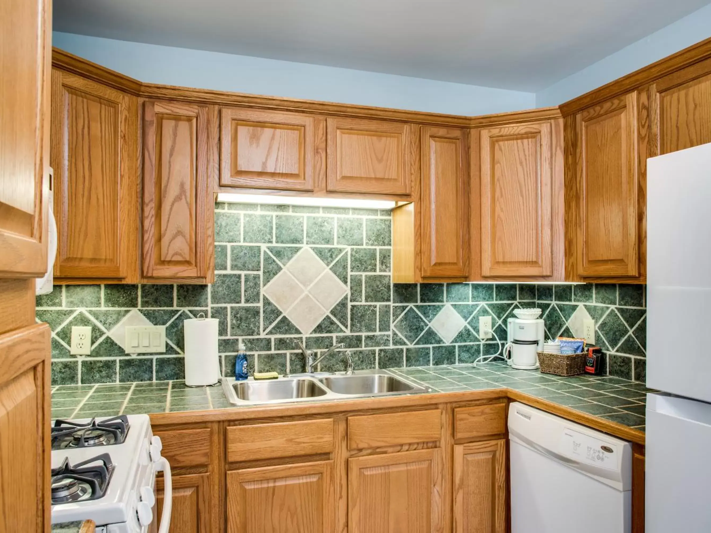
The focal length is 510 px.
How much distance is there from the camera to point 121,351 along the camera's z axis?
242cm

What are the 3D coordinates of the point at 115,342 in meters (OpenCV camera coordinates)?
(-1.13, 0.36, 2.40)

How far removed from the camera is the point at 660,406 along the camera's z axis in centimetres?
151

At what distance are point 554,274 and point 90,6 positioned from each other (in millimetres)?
2389

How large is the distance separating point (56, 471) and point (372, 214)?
195 cm

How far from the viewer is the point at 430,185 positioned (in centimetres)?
258

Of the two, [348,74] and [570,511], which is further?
[348,74]

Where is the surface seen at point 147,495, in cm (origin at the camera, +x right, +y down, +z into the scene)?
(-52, 58, 129)

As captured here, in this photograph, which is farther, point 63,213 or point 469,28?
point 469,28

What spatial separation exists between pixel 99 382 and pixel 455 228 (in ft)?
6.14

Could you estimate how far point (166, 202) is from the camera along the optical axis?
7.29 ft

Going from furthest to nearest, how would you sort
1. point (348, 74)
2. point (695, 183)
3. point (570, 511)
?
point (348, 74) → point (570, 511) → point (695, 183)

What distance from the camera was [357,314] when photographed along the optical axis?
9.09ft

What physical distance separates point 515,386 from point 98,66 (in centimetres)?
224

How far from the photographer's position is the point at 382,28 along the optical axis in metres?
2.32

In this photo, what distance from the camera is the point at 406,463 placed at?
2.22m

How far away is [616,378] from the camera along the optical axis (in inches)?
98.7

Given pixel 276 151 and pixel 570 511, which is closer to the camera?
pixel 570 511

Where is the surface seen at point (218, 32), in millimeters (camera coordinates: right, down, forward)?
(-628, -1076, 2350)

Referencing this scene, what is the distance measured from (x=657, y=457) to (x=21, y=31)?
175 centimetres

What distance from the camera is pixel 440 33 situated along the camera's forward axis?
2379mm

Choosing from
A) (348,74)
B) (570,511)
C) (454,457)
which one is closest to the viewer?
(570,511)

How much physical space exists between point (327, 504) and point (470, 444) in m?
0.69
